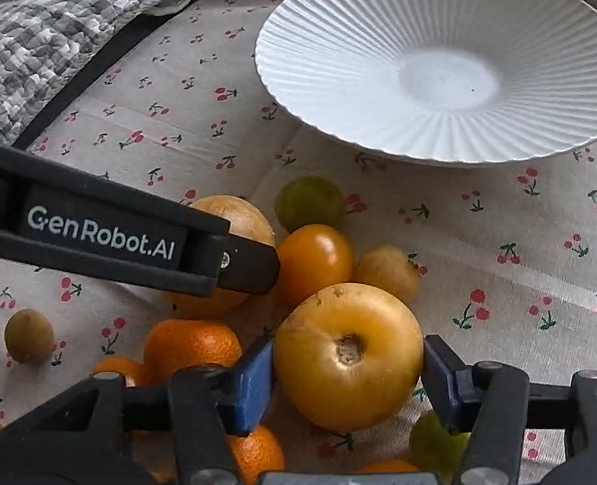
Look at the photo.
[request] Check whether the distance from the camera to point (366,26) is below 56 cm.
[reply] Yes
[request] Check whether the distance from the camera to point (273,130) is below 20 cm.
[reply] No
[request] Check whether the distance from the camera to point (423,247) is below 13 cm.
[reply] No
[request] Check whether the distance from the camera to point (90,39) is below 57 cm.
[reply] Yes
